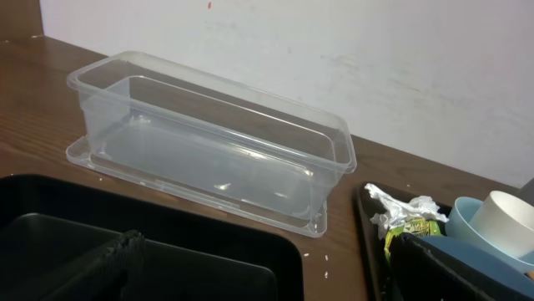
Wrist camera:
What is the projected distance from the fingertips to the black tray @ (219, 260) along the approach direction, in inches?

4.7 inches.

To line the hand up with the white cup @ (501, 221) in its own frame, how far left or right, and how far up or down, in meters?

Right by 0.289 meters / down by 0.153 meters.

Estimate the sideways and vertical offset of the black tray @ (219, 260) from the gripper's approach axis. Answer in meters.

Left by 0.048 meters / down by 0.140 meters.

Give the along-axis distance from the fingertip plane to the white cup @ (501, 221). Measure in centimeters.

19.0 centimeters.

